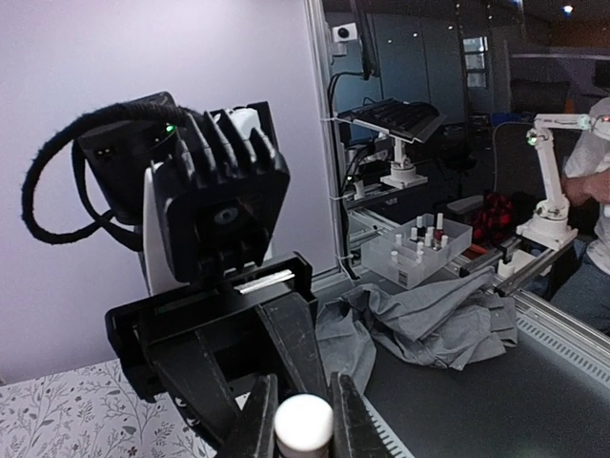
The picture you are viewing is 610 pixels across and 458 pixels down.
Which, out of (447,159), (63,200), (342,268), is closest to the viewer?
(63,200)

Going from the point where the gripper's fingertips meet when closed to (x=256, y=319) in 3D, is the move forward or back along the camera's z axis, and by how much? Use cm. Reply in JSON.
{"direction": "forward", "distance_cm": 3.7}

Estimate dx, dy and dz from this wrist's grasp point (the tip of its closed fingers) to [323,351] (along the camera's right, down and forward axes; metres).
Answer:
(0.038, 0.175, 0.457)

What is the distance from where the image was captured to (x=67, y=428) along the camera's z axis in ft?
1.376

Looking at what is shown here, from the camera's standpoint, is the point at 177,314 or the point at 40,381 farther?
the point at 40,381

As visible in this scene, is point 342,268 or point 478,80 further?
point 478,80

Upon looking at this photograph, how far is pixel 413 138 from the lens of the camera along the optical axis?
0.596 meters

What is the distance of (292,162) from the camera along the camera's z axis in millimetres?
703

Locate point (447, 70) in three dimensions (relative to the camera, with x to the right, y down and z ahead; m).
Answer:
(1.864, -1.977, 3.565)

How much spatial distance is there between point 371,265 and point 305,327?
70.6cm

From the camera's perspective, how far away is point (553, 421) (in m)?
0.324

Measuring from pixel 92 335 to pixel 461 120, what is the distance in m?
4.471

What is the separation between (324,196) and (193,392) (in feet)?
2.219

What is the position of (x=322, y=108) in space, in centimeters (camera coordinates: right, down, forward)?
(4.5, -25.3, 67.8)

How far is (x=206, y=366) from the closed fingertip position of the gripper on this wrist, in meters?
0.038

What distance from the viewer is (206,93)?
0.586 meters

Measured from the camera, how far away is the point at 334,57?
0.639 m

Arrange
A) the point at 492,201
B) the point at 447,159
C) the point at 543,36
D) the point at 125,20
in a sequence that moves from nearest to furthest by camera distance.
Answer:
1. the point at 125,20
2. the point at 492,201
3. the point at 447,159
4. the point at 543,36

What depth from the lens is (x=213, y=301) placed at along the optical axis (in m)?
0.133

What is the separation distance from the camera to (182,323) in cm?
12.0

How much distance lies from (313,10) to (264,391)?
71.0 cm

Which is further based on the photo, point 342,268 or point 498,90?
point 498,90

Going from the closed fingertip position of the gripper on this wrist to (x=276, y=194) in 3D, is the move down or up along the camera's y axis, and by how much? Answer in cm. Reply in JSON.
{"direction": "up", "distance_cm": 6.0}

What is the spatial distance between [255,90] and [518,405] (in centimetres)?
74.4

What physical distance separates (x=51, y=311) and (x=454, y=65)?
14.920 feet

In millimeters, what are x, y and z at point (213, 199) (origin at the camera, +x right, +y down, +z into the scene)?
(-22, -6, 78)

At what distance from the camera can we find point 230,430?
0.313 ft
